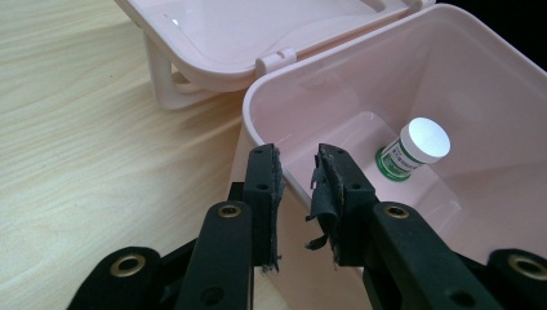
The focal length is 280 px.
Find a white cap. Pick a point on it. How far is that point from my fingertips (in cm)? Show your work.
Where the fingertips would meet: at (297, 173), depth ~ 11.4 cm
White cap: at (425, 137), depth ~ 23.8 cm
Forward = object depth - fingertip depth = 23.8 - 11.4 = 12.4 cm
Right of the fingertips ~ 12.0 cm
Down from the fingertips ~ -2.2 cm
Distance = sqrt(forward**2 + right**2 + down**2) = sqrt(12.4**2 + 12.0**2 + (-2.2)**2) = 17.4 cm
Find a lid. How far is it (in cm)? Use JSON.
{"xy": [216, 34], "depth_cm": 18.4}
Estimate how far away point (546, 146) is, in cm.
21.3
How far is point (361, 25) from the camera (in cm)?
18.8
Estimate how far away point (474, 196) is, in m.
0.27
